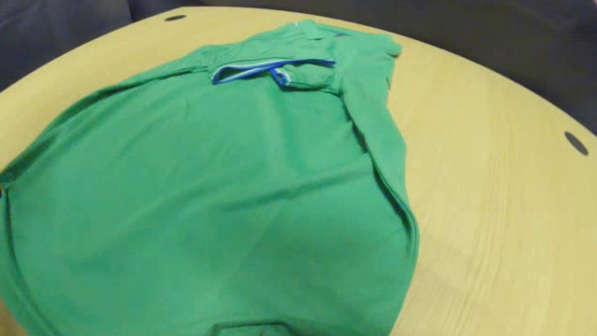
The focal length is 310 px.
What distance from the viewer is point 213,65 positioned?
0.338 metres

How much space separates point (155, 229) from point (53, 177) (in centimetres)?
13.6

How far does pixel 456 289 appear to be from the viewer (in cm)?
15.8

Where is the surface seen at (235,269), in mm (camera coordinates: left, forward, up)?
(35, 158, -65)

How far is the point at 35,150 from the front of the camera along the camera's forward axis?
222 mm

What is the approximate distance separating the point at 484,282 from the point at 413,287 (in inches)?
2.34

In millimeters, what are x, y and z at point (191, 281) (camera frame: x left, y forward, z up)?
(60, 150, -72)

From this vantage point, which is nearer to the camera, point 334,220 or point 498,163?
point 334,220

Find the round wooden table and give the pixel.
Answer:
(518, 240)

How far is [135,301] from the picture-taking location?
136mm

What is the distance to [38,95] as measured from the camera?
1.150ft

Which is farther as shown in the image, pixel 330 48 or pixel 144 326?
pixel 330 48

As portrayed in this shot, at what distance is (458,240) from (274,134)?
16.8 centimetres

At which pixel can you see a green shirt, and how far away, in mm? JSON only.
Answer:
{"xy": [210, 202], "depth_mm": 189}

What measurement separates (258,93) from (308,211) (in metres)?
0.163

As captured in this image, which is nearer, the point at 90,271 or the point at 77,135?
the point at 90,271

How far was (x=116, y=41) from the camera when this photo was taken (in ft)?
1.705

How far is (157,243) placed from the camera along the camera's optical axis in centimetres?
16.5

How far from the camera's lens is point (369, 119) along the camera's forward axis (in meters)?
0.263
